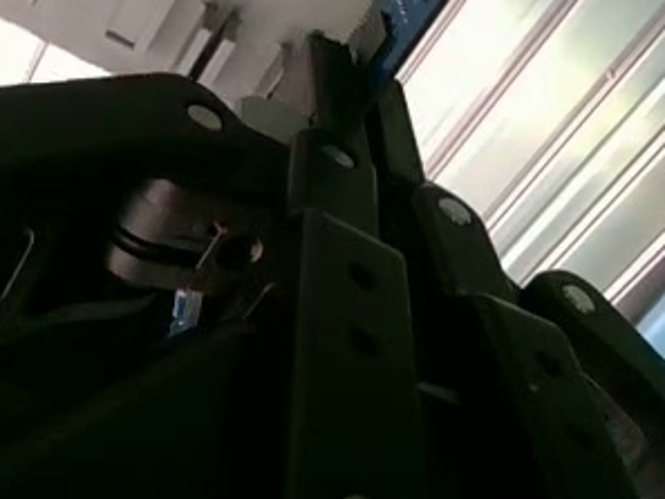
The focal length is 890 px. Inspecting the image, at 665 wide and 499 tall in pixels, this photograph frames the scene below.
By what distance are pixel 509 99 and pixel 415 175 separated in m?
0.266

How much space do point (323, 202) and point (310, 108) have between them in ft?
0.114

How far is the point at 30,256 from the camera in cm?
9.8

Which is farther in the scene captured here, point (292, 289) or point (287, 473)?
point (292, 289)

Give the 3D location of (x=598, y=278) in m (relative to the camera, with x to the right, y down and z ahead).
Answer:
(0.131, 0.014, 0.447)

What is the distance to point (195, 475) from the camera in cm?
7.2

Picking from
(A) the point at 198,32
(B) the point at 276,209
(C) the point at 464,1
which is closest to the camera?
(B) the point at 276,209

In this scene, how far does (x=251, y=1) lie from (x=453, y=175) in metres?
0.125

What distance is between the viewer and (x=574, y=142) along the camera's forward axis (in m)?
0.402

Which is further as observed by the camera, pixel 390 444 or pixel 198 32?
pixel 198 32

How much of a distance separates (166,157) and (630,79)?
12.78 inches

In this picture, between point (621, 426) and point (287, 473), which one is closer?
point (287, 473)

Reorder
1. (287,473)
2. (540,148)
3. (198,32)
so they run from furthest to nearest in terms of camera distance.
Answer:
(540,148) > (198,32) > (287,473)

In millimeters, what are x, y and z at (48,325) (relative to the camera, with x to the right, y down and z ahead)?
(-31, 8, 95)

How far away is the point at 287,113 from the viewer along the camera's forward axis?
137mm

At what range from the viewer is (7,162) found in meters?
0.086

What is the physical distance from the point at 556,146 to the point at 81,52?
213 millimetres

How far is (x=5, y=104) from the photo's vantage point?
9.4 centimetres

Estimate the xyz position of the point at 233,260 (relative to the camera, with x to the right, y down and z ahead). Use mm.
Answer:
(-13, 1, 113)

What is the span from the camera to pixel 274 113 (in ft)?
0.442

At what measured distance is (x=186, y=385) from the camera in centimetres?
8.0

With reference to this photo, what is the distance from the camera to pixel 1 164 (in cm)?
8.5

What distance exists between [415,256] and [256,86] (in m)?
0.265
